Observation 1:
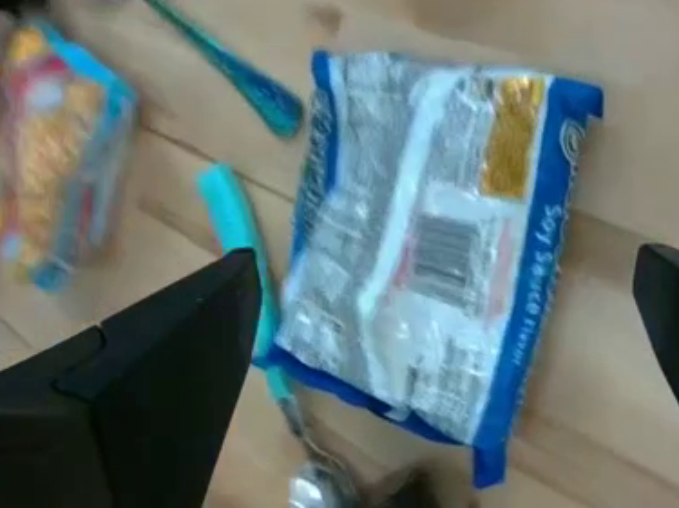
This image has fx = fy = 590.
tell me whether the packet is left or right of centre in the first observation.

Right.

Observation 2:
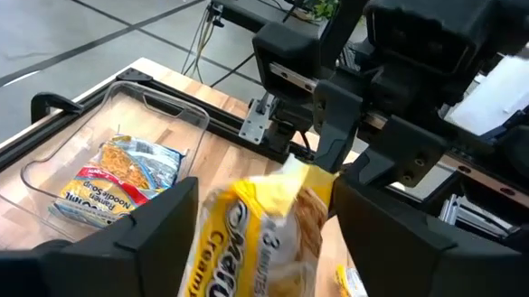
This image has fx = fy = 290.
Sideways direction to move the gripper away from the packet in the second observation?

Right.

